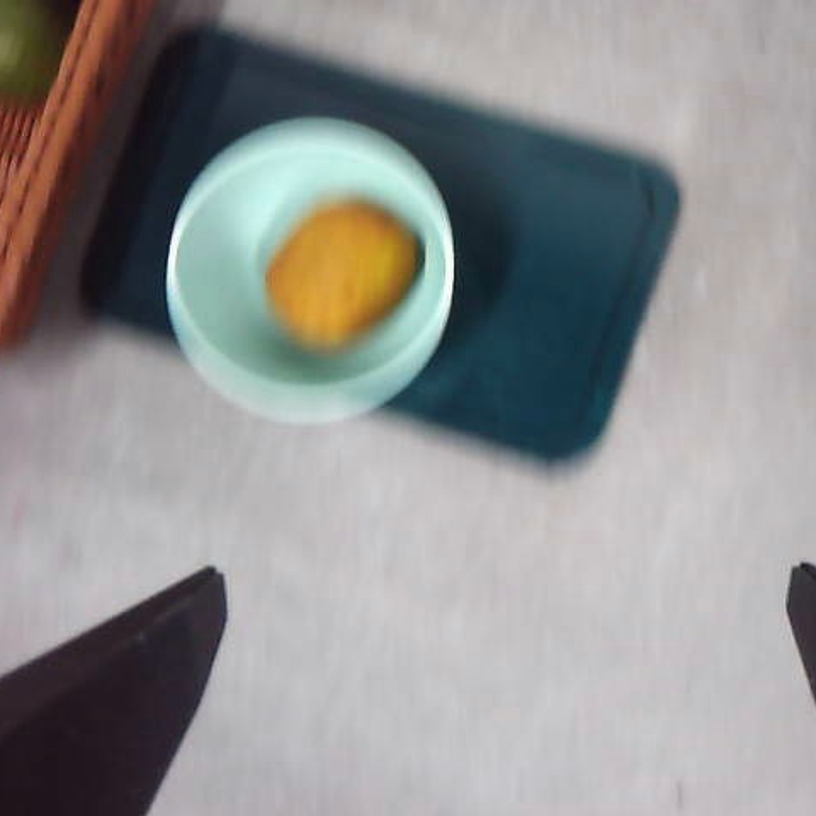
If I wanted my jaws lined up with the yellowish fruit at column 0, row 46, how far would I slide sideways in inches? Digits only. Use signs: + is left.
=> 8.6
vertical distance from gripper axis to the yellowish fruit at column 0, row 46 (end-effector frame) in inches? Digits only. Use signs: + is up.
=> 3.8
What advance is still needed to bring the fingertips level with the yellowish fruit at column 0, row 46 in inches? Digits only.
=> 10.3
